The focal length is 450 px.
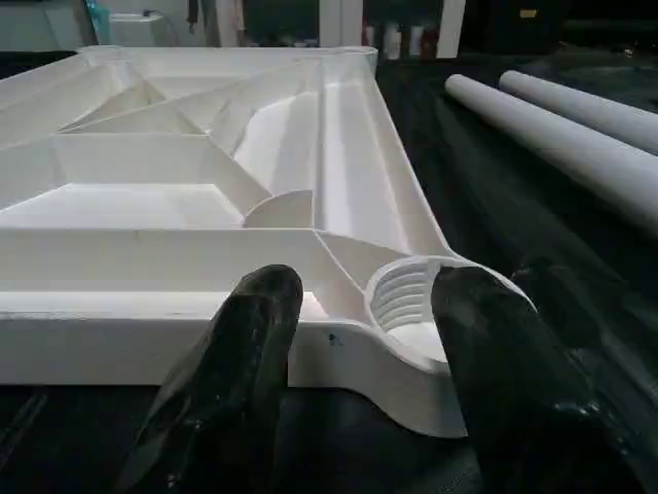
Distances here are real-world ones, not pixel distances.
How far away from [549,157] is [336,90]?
0.206 m

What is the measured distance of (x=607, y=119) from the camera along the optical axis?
29.7 centimetres

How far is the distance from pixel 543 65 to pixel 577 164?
347mm

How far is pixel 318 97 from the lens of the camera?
38.1 centimetres

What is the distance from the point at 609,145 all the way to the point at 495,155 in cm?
6.6

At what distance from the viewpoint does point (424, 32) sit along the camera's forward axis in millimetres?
1074

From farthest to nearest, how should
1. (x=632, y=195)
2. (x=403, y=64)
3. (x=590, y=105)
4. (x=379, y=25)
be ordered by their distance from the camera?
(x=379, y=25) > (x=403, y=64) > (x=590, y=105) > (x=632, y=195)

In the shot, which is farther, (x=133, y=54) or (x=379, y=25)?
(x=379, y=25)

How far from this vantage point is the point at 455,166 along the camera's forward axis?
268 mm

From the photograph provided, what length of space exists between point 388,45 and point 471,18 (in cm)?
24.3

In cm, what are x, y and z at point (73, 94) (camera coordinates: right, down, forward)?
(-18.2, -9.5, 31.6)

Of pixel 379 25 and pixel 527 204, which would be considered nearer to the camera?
pixel 527 204

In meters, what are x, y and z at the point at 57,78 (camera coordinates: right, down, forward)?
(-0.198, -0.108, 0.325)

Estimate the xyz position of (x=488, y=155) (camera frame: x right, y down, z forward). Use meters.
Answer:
(0.096, -0.047, 0.282)

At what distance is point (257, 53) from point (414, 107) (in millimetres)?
160

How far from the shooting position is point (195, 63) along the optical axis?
1.346ft

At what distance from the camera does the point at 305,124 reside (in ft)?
1.064

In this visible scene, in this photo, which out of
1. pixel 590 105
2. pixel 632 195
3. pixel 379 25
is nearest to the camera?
pixel 632 195

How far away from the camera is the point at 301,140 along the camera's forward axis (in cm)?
29.6

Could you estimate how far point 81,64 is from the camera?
0.365 m

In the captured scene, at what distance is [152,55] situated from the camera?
408 mm

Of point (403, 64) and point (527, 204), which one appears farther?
point (403, 64)

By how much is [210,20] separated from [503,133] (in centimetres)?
94.6
